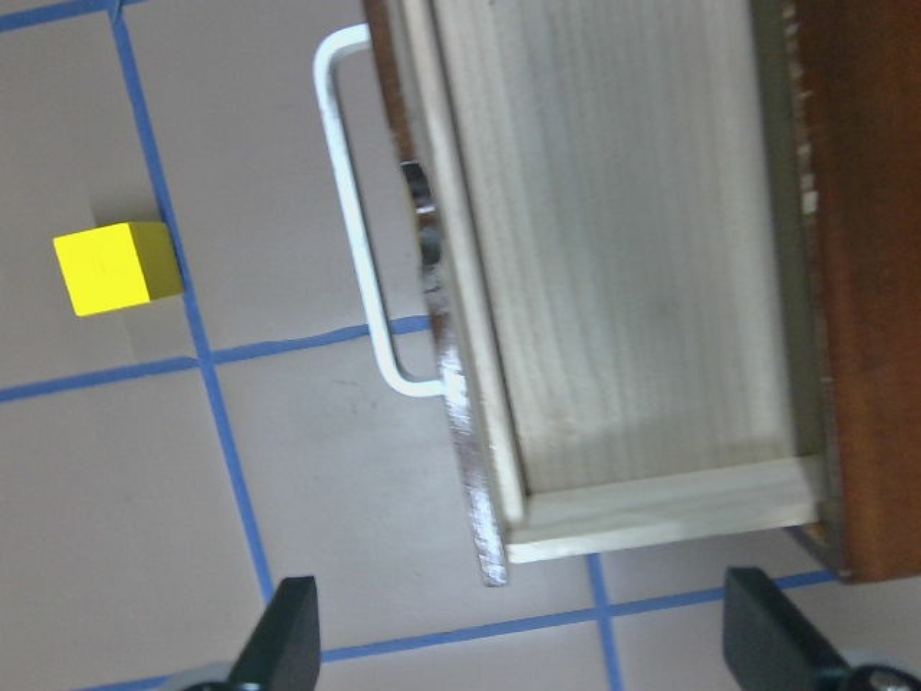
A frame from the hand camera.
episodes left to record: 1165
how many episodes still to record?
1165 episodes
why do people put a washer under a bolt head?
It spreads the clamping load and protects the surface underneath.
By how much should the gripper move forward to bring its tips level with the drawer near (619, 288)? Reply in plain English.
About 182 millimeters along the axis.
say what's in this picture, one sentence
An open, empty wooden drawer with a white handle sits above a grey surface marked with blue lines, with a yellow block off to the left and dark gripper fingers at the bottom edge.
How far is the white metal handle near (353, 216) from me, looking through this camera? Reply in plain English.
It's 440 millimeters away.
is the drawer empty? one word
Yes
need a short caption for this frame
Wrist camera view of an open drawer and a yellow block.
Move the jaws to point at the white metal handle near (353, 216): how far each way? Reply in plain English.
88 millimeters left and 112 millimeters up to line up with the white metal handle near (353, 216).
